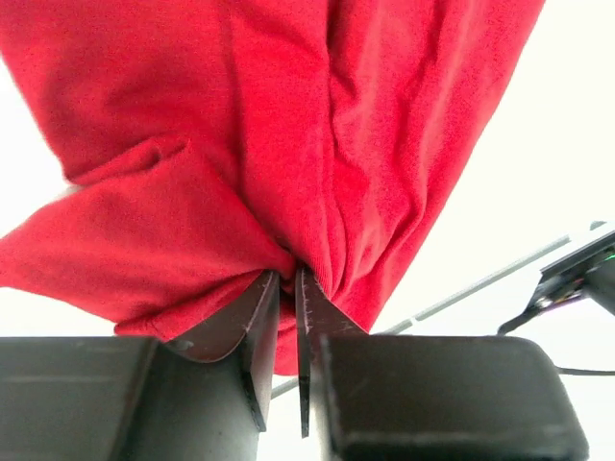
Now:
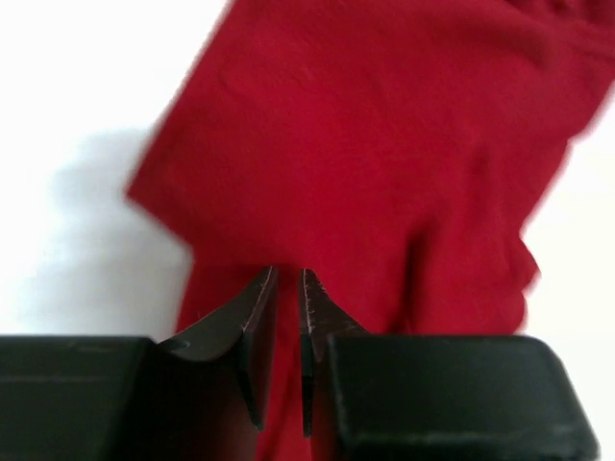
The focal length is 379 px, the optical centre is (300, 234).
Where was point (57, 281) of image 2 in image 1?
out of view
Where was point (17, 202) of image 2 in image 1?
out of view
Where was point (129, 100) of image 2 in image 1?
out of view
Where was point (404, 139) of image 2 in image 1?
out of view
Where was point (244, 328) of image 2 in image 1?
on the gripper
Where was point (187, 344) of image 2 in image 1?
on the gripper
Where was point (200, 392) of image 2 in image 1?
on the gripper
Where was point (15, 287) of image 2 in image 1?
out of view
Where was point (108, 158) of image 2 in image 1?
out of view
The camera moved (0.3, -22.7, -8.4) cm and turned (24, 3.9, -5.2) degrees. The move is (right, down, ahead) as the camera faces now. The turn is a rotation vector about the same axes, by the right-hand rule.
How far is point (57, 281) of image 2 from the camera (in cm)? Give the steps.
Same point in image 1: out of view, so can't triangulate
Depth by eye: about 13.1 cm
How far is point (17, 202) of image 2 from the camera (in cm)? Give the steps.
Same point in image 1: out of view, so can't triangulate
Depth by eye: about 11.9 cm
